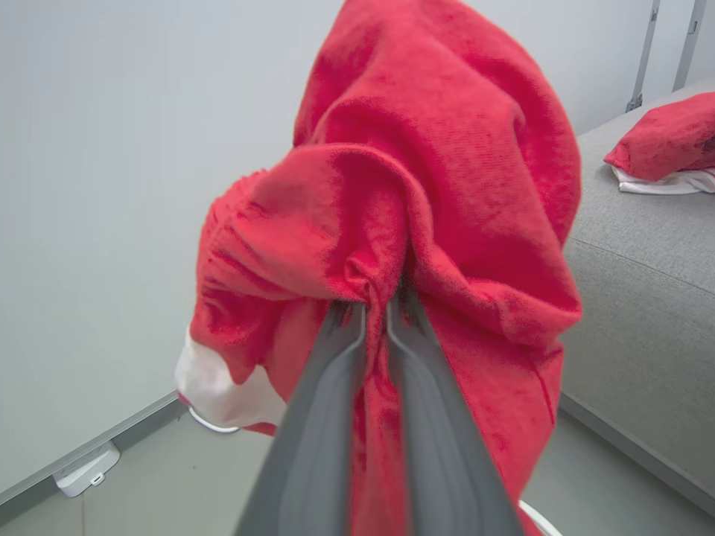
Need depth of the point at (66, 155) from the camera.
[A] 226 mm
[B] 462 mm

[B]

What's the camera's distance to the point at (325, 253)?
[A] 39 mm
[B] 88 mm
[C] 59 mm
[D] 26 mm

[B]

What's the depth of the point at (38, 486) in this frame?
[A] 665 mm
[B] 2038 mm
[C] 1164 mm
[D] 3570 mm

[A]

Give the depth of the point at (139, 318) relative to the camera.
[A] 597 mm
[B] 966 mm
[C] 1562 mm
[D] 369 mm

[A]

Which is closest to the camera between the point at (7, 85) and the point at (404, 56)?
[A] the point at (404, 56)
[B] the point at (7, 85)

[A]

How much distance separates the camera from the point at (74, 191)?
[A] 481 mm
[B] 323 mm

[A]

